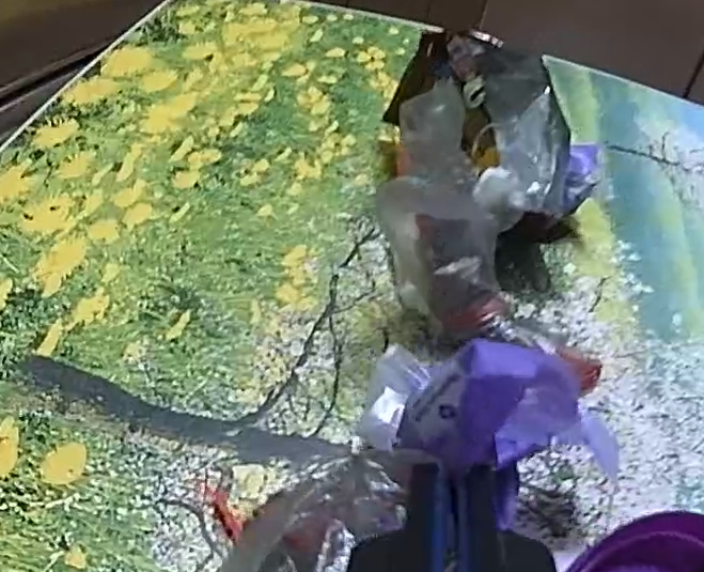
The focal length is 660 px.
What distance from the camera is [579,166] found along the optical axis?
29.6 cm

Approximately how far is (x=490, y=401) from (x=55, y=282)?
0.183 meters

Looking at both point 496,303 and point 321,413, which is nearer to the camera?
point 321,413

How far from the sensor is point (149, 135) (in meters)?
0.319

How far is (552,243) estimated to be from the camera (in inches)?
11.86

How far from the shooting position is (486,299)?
0.229 metres

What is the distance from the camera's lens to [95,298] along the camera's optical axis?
0.768 feet

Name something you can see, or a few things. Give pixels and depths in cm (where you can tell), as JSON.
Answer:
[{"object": "flower-print table", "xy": [34, 284], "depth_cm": 23.5}, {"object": "crumpled purple wrapper", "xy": [484, 407], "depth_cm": 12.4}, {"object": "crumpled clear bag", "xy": [291, 552]}]

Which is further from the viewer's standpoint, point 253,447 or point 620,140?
point 620,140

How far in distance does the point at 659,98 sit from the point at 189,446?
1.483 feet

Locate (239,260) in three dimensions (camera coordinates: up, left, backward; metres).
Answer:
(0.010, 0.045, -0.260)

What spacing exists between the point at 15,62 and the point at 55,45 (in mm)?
36

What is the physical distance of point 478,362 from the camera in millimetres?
126

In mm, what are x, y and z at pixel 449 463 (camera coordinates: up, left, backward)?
(-35, -19, -124)

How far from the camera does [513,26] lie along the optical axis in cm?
124.8

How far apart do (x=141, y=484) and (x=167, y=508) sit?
0.037ft

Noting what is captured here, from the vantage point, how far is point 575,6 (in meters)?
1.158

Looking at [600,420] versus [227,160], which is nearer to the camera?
[600,420]
